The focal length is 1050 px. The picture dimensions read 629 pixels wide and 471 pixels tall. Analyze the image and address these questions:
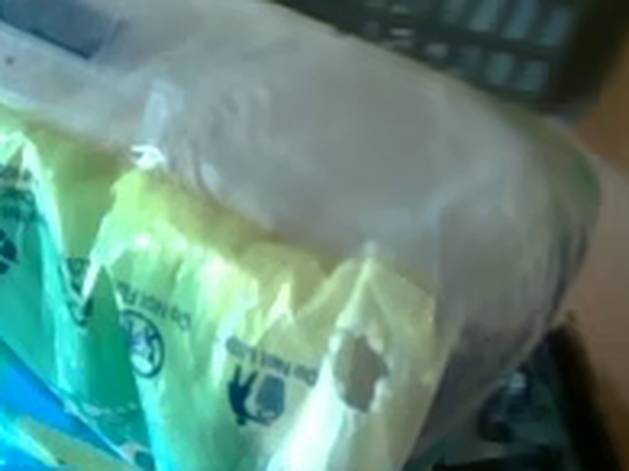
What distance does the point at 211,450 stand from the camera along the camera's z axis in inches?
3.19

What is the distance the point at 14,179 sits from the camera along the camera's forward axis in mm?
89

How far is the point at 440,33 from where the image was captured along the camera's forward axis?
591mm

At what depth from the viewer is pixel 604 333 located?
58.5cm

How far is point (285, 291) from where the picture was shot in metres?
0.078

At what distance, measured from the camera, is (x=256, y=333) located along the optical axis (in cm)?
7.9

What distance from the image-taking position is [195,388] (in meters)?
0.081

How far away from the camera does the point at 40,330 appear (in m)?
0.096

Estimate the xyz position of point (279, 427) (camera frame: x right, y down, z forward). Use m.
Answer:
(-0.003, 0.014, 0.079)

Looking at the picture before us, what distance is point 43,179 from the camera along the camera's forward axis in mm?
87
